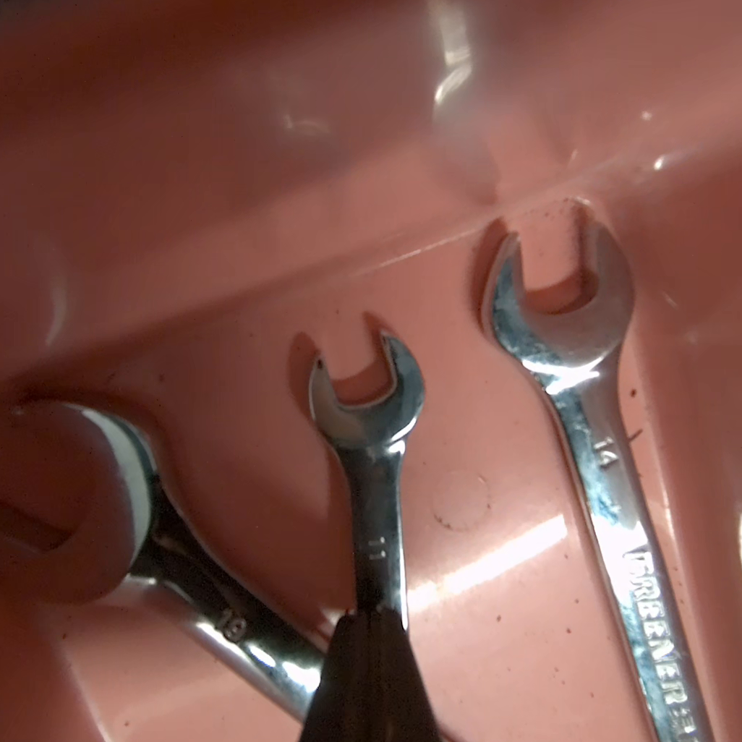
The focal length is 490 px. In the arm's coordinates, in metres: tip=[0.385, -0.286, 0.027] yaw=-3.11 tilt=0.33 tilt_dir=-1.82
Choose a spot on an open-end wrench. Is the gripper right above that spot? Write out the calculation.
Open-end wrench: pixel (564, 346)
Spot straight below the gripper: (365, 606)
Offset right in the image ≈ 0.039 m
Offset up in the image ≈ 0.052 m
Image right, in the arm's axes = (cos(yaw), sin(yaw)) = (cos(-3.11), sin(-3.11)) = (-1.000, -0.032)
Image up, in the arm's axes = (-sin(yaw), cos(yaw)) = (0.032, -1.000)
Move = offset right × image right + offset up × image up = 0.039 × (-1.000, -0.032) + 0.052 × (0.032, -1.000) = (-0.037, -0.053) m
Target = tip + move = (0.385, -0.286) + (-0.037, -0.053) = (0.348, -0.339) m
Distance to move = √((-0.037)² + (-0.053)²) = 0.065 m
Lined up (within 0.02 m)? 0.065 ≥ 0.02, so no
